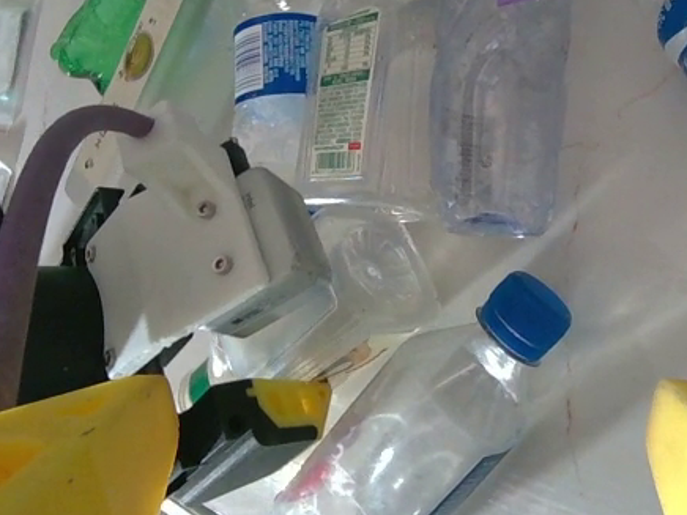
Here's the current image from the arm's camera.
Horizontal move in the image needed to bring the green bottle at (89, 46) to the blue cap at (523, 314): right.
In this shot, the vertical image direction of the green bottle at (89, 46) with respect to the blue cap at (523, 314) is up.
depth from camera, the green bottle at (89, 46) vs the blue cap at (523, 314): farther
